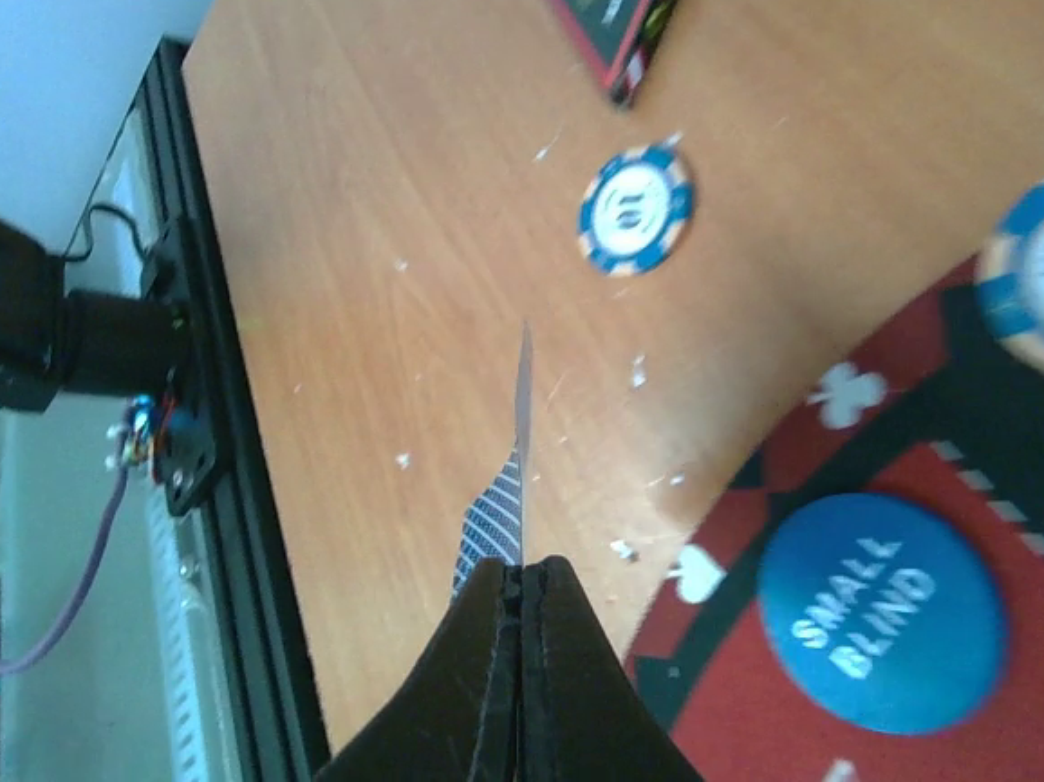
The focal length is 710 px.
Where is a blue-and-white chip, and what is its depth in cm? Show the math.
Location: (640, 199)
Edges: (598, 265), (674, 151)
Size in pixels = sqrt((674 - 598)^2 + (265 - 151)^2) = 137 px
True size ≈ 4.0 cm
Depth = focal length * true size / size in pixels = 710 * 4.0 / 137 = 20.7 cm
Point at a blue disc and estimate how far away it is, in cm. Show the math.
Location: (885, 623)
Edges: (803, 691), (960, 534)
Size in pixels = sqrt((960 - 803)^2 + (691 - 534)^2) = 222 px
True size ≈ 4.9 cm
Depth = focal length * true size / size in pixels = 710 * 4.9 / 222 = 15.7 cm
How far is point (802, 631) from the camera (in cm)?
15.8
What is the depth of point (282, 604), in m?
0.329
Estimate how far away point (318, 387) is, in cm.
33.4
